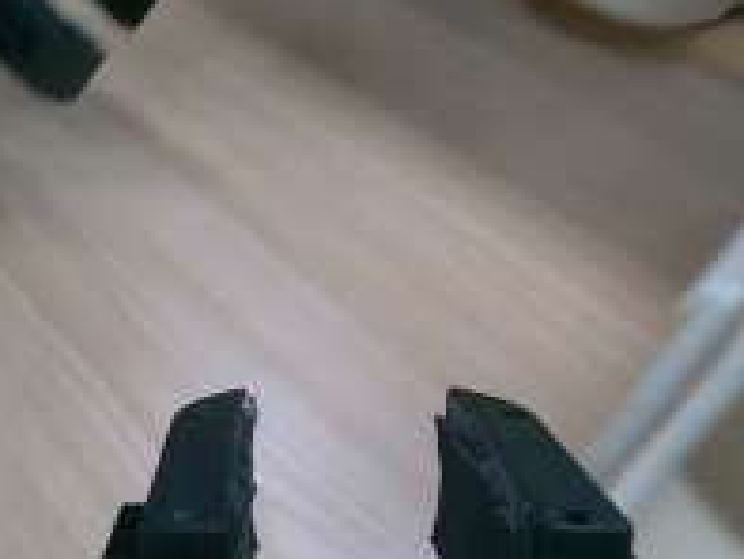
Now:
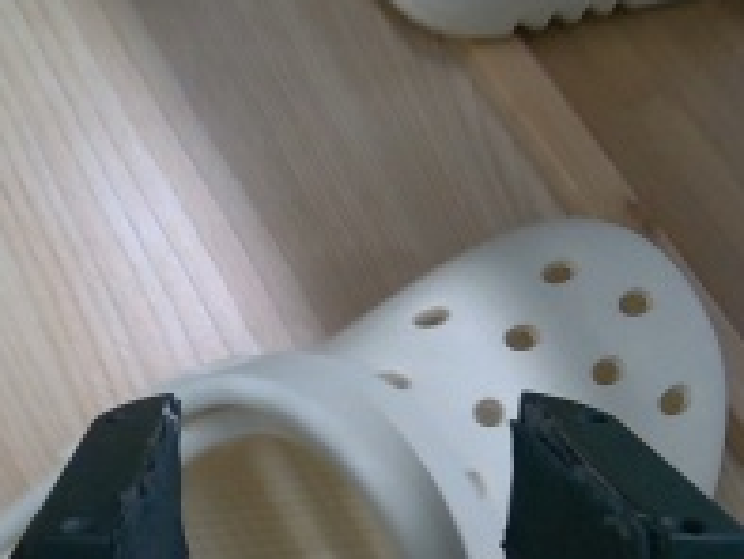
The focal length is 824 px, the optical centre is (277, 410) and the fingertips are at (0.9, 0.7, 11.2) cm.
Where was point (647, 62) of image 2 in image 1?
out of view
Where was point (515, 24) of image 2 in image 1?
[729, 3]
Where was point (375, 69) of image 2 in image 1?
[605, 85]
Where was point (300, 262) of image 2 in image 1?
[631, 245]
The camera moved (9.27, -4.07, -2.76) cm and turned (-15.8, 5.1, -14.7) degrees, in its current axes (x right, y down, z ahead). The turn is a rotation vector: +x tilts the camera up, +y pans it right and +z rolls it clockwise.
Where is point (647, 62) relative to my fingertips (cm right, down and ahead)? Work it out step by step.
Match in image 1: out of view, so can't triangulate
Estimated depth ≈ 30.2 cm
Right of the camera ≈ 13.7 cm
Down from the camera ≈ -12.9 cm
From the fingertips = (right, down, depth) - fingertips = (13.7, -12.9, 30.2) - (0.9, 0.7, 11.2) = (12.8, -13.6, 19.0) cm
Between the fingers? no
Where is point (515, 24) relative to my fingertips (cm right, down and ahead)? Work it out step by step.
Match in image 1: (729, 3)
Lens distortion: small
With the camera's turn undone = (729, 3) rotated by (15.8, -5.1, 14.7) degrees = (833, -149)
Shift in x = 833 - 515 = 318 px
Pixels from centre = 833 - 277 = 556 px
Depth = (focal length · move right - pixels from centre · move ahead) / shift = (824 · 9.27 - 556 · (-2.76)) / 318 = (7638.48 - (-1534.56)) / 318 = 9173.04 / 318 = 28.8 cm
Right of the camera = (x - centre x) · depth / focal length = (515 - 277) · 28.8 / 824 = 8.3 cm
Down from the camera = (y - centre y) · depth / focal length = (24 - 410) · 28.8 / 824 = -13.5 cm
From the fingertips = (right, down, depth) - fingertips = (8.3, -13.5, 28.8) - (0.9, 0.7, 11.2) = (7.4, -14.2, 17.6) cm
Between the fingers? no
